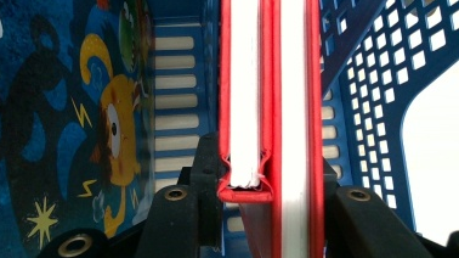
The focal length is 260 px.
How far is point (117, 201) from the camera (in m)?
0.175
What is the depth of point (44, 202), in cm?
10.0
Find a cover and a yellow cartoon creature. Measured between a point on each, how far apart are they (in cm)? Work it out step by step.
Cover: pixel (63, 97), depth ≈ 11.4 cm
Yellow cartoon creature: pixel (113, 156), depth ≈ 17.0 cm
Difference across the image ≈ 2.9 cm
Depth difference = 17.0 - 11.4 = 5.6 cm
Straight-line distance = √(difference across the image² + depth difference²) = √(2.9² + 5.6²) = 6.3 cm
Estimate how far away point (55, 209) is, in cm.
10.7
